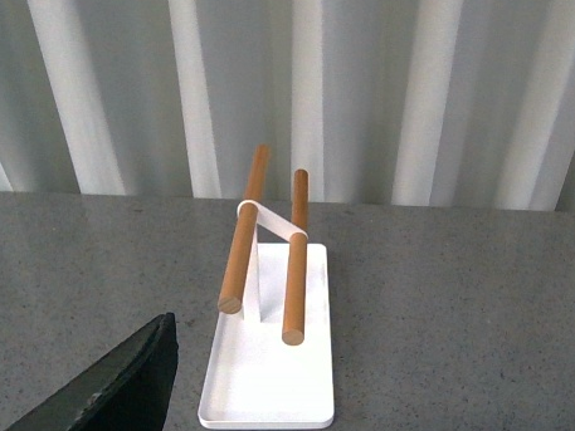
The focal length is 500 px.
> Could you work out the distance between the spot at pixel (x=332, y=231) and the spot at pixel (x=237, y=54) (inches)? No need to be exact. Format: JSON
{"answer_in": 10}
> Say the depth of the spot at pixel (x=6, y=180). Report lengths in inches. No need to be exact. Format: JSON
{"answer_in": 29}
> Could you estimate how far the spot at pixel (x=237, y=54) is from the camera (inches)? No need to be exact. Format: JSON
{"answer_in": 25}
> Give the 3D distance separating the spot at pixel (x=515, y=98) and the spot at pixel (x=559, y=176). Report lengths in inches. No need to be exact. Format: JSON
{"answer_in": 5}
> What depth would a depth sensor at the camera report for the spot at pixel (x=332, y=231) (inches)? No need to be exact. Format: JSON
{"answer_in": 25}
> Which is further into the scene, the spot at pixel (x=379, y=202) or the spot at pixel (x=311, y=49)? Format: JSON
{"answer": "spot at pixel (x=379, y=202)"}
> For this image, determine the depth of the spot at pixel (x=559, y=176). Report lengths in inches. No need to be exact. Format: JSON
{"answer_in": 27}
